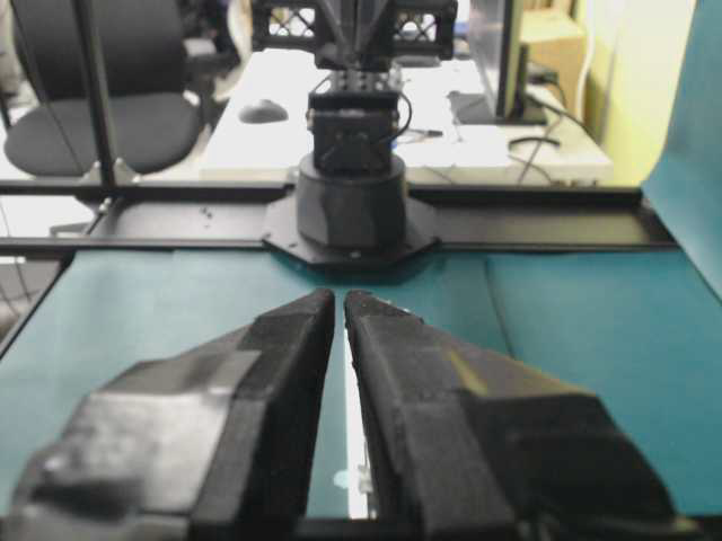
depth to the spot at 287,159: 42.9 inches
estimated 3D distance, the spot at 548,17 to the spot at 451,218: 56.1 inches
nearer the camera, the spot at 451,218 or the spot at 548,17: The spot at 451,218
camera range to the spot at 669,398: 23.7 inches
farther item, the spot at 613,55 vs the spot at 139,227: The spot at 613,55
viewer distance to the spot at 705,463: 21.1 inches
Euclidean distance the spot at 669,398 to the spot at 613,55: 55.5 inches
